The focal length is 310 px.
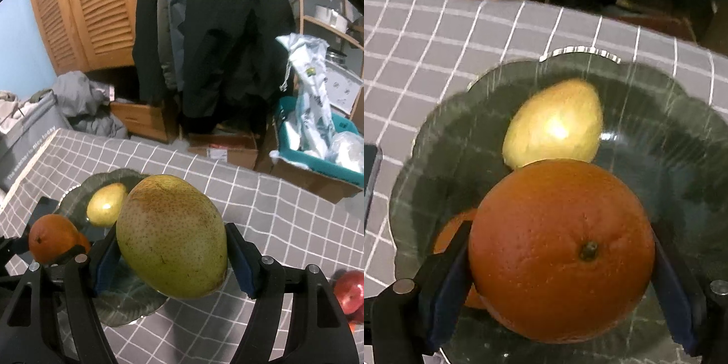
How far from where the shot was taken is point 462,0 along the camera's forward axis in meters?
0.27

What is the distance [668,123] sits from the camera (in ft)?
0.72

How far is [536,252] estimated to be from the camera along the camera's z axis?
0.267ft

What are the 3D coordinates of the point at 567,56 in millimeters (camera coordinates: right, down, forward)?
(16, -94, 217)

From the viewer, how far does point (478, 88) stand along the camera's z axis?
0.21m

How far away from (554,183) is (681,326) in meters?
0.06

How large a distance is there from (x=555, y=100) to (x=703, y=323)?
156 millimetres

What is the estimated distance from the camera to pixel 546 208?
0.09 metres

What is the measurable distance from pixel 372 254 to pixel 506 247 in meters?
0.17

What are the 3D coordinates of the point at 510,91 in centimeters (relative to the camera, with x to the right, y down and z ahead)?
(-2.7, -6.7, 21.8)

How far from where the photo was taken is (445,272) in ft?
0.27

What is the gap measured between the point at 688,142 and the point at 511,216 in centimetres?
17.7

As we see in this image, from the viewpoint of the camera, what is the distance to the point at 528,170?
9.8 cm

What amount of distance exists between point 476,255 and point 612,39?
0.25m

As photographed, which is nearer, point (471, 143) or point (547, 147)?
point (547, 147)

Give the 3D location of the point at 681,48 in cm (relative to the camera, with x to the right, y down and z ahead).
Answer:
(13.5, -13.0, 26.1)

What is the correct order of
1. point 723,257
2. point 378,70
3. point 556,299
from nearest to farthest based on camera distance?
point 556,299 → point 723,257 → point 378,70

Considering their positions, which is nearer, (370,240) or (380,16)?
(370,240)

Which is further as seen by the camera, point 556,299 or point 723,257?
point 723,257

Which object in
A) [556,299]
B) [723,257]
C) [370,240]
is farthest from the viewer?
[370,240]

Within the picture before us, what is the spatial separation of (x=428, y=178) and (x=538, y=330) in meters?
0.15

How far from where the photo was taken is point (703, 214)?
20.5cm

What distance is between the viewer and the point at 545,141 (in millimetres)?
186
